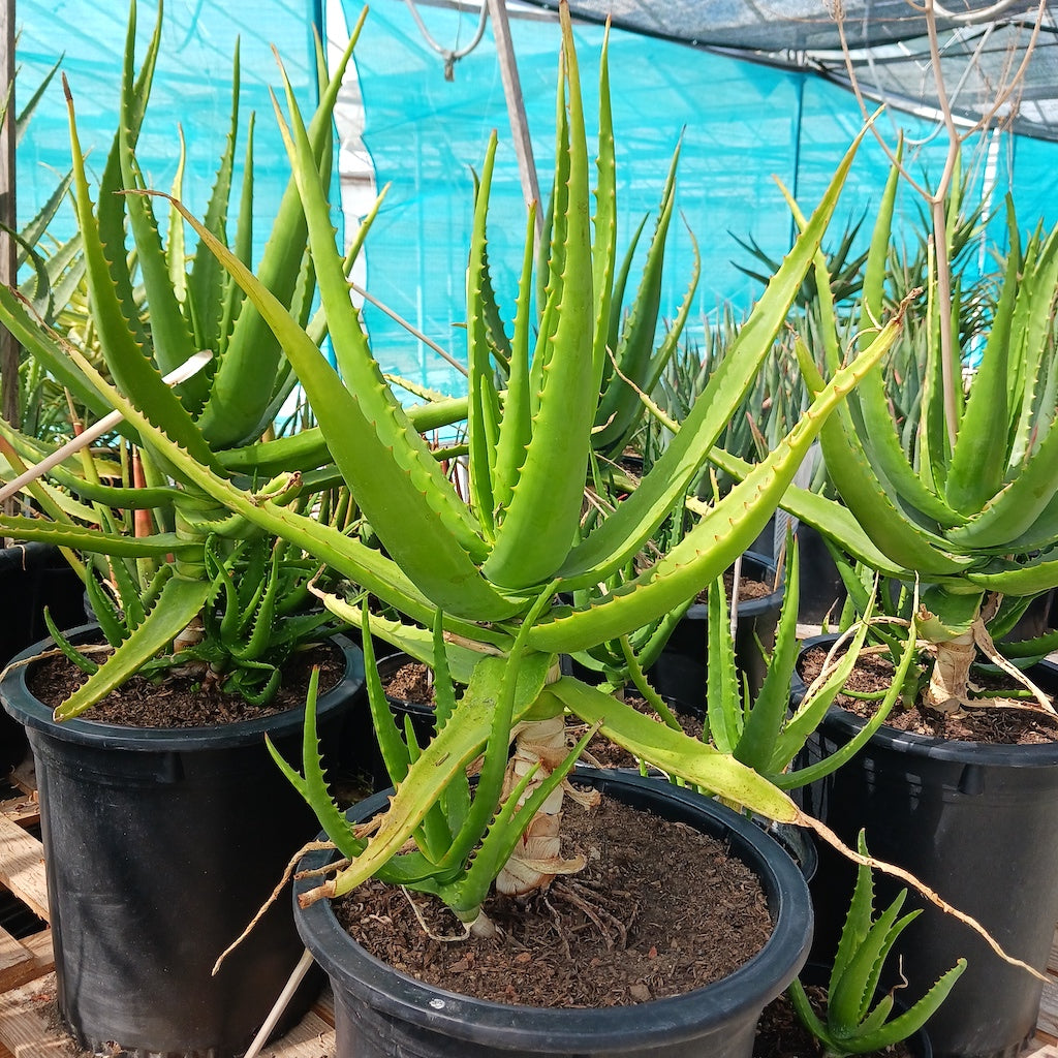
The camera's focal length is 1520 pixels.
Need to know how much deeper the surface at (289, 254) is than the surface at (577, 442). 37.9 cm.
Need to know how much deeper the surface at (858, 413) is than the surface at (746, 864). 30.0 cm.
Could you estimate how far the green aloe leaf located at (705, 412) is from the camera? 97.6 cm.
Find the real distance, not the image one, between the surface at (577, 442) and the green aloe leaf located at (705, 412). 12.2 cm.
